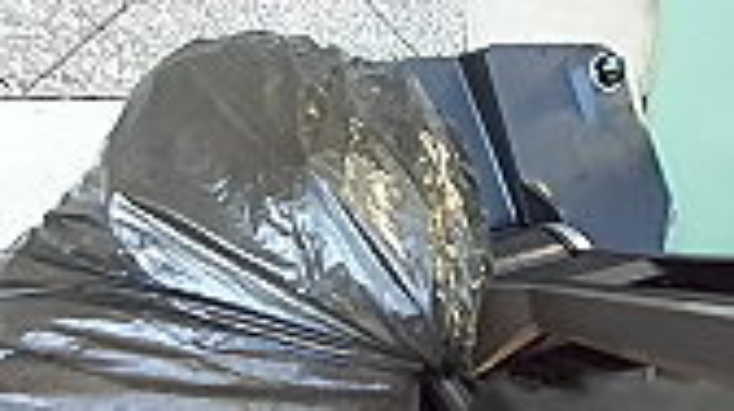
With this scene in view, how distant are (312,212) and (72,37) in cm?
74.3

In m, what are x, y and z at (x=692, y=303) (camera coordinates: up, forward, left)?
(-0.042, 0.169, -0.139)

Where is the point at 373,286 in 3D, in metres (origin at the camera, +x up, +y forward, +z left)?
(-0.027, 0.134, -0.002)

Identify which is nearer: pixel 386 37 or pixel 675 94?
pixel 386 37

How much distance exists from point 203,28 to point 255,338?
72.1 cm

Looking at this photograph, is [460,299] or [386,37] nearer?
[460,299]

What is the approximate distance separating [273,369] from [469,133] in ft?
1.531

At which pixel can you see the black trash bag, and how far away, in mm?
(273, 207), 143 mm

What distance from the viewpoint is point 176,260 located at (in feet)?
0.458

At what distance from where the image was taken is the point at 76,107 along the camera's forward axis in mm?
647

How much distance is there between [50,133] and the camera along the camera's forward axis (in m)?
0.637

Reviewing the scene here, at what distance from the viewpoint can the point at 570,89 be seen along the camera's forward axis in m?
0.552

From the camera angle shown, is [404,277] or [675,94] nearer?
[404,277]

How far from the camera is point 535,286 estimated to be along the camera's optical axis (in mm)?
258

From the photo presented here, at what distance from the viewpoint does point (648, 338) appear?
0.183 m

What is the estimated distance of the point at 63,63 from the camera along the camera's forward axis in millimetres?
645

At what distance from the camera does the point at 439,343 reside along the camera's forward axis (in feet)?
0.446

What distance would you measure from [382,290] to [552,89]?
1.695 ft
